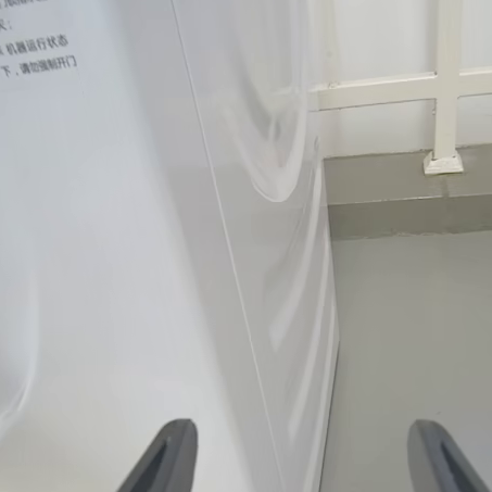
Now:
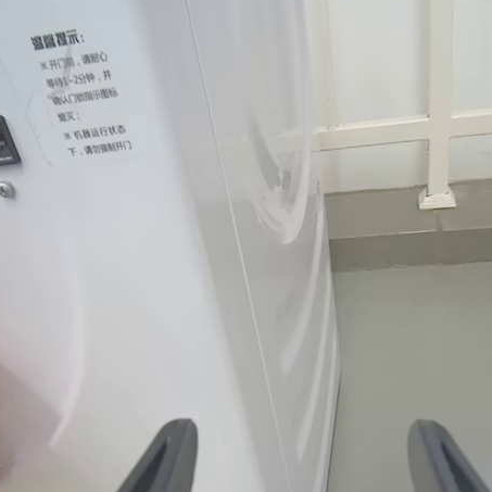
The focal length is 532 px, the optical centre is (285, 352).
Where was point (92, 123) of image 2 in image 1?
[28, 33]
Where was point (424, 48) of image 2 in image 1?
[431, 0]
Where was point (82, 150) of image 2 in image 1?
[17, 69]
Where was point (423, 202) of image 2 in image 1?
[428, 167]
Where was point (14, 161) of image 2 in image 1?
out of view
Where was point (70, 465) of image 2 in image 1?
[35, 445]
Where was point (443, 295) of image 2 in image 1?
[448, 266]
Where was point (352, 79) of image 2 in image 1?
[354, 34]
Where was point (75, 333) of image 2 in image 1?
[29, 298]
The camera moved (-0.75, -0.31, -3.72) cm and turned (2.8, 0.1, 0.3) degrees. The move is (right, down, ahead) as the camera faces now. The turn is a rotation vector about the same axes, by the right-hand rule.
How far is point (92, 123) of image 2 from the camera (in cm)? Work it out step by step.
In image 1: (28, 33)
Lens distortion: too large to triangulate
Depth by eye ~ 21.3 cm
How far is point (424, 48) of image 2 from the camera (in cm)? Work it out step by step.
In image 1: (431, 0)
Lens distortion: too large to triangulate
Depth by eye ~ 91.3 cm
